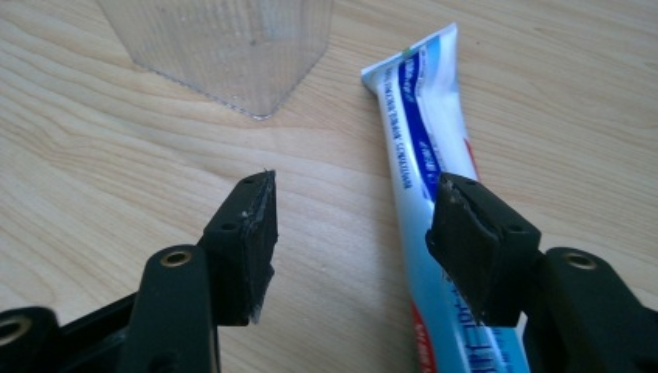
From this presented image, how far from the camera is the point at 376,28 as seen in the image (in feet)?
0.770

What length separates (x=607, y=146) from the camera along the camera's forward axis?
0.192 meters

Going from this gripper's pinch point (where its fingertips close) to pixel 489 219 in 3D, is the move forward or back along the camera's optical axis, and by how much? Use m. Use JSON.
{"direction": "back", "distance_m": 0.038}

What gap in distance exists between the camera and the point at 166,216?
157 mm

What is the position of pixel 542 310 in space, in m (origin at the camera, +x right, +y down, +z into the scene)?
(0.042, 0.024, 0.066)

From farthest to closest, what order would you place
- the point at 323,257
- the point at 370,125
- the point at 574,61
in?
the point at 574,61
the point at 370,125
the point at 323,257

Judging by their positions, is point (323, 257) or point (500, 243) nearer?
point (500, 243)

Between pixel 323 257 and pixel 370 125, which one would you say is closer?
pixel 323 257

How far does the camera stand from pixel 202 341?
0.160 feet

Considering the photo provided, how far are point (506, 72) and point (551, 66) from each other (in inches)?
1.36

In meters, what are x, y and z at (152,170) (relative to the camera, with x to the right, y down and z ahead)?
(-0.088, -0.008, 0.168)

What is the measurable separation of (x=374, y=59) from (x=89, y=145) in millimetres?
172

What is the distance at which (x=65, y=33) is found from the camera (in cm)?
21.6

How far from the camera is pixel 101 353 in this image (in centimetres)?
6.1

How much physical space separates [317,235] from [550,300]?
0.343ft

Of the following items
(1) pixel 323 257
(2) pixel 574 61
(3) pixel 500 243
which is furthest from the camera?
(2) pixel 574 61

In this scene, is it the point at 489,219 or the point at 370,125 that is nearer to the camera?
the point at 489,219

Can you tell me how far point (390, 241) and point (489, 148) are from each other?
0.271 feet

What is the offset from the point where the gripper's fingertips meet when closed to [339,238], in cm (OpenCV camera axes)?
(-0.4, 1.7, 4.3)

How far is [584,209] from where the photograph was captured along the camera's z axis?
0.559ft

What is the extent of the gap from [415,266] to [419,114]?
3.03 inches

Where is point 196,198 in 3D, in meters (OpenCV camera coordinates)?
(-0.063, 0.006, 0.162)

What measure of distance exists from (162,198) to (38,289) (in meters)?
0.059

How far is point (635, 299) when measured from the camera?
56 millimetres

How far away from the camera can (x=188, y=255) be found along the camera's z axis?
68 millimetres

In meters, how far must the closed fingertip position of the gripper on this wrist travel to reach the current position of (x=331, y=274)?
0.048

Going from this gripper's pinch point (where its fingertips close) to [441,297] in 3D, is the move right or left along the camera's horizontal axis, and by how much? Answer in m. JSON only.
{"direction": "right", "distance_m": 0.024}
